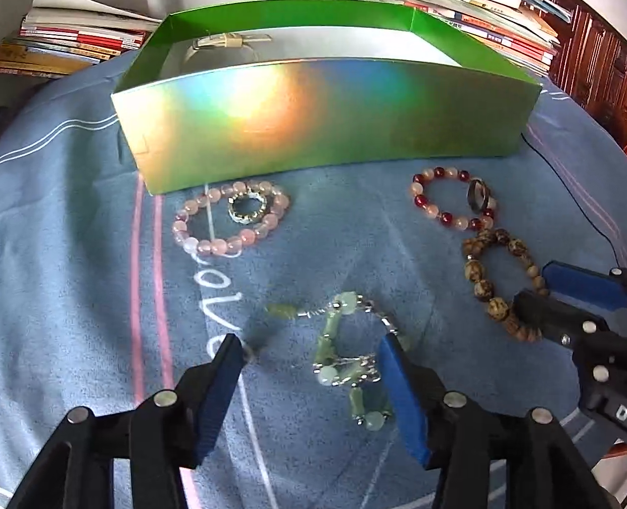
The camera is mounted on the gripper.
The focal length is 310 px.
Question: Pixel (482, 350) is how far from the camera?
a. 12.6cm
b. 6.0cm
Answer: a

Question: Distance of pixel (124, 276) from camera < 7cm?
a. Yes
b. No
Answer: b

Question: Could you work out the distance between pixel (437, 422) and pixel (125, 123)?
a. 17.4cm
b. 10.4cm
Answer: a

